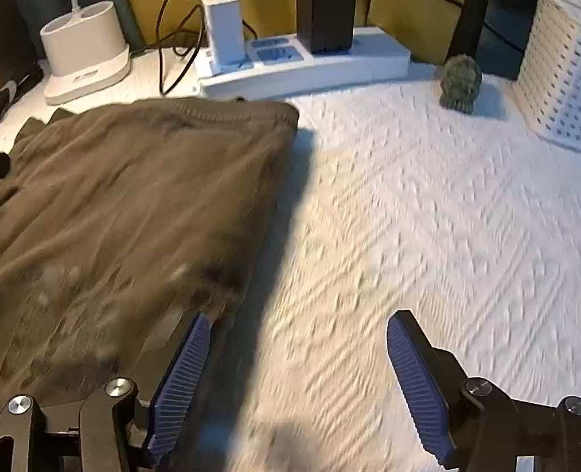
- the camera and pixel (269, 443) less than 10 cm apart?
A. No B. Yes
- A
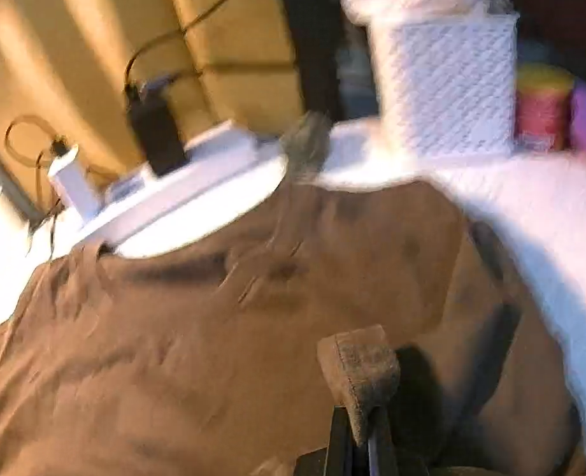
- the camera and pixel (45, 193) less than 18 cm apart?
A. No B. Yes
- A
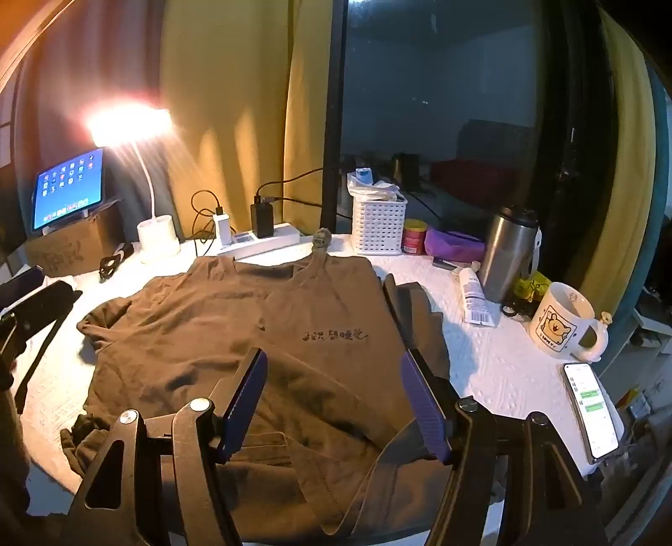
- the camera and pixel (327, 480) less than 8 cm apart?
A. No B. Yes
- A
